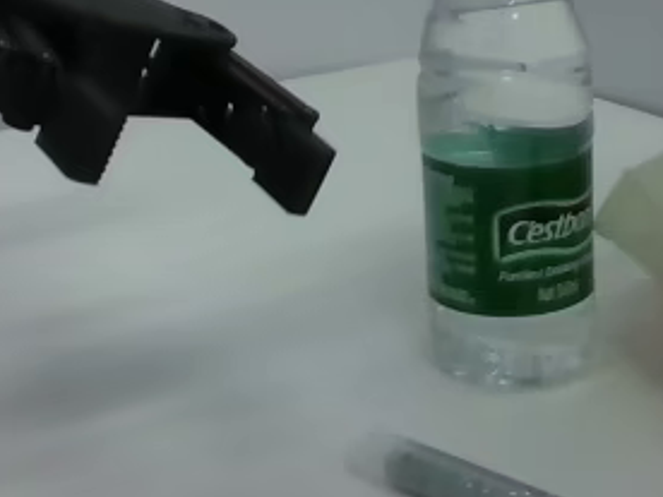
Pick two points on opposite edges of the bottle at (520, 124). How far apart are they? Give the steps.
Actual span ≈ 5.7 cm
Edge pixels: (421, 124), (592, 124)
Apparent span = 592 − 421 = 171 px
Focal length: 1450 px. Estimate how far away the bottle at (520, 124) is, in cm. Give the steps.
Distance from the camera = focal length × actual span ÷ apparent span = 1450 × 5.7 ÷ 171 = 48.3 cm
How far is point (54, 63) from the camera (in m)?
0.368
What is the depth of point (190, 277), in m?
0.632
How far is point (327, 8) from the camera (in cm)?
99.7
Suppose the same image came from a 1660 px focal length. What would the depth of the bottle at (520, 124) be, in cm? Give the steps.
Distance from the camera = focal length × actual span ÷ apparent span = 1660 × 5.7 ÷ 171 = 55.3 cm
